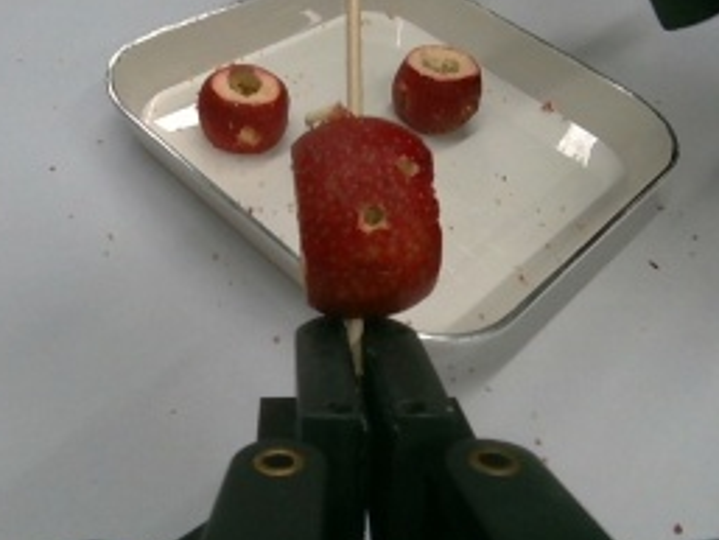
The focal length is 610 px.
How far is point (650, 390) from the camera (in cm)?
16.6
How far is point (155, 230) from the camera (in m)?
0.18
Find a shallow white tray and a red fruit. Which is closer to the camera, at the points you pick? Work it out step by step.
Shallow white tray: pixel (558, 158), depth ≈ 21.5 cm
Red fruit: pixel (367, 211), depth ≈ 7.8 cm
Depths: 7.8 < 21.5
Closer: red fruit
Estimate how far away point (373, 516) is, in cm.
7.9
